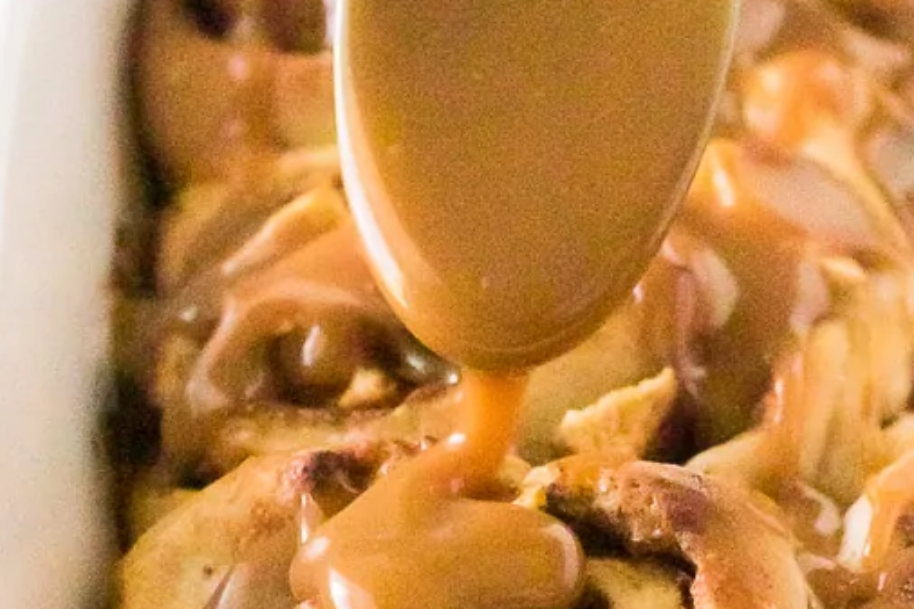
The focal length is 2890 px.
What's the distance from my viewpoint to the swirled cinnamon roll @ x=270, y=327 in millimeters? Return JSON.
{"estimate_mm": 330}
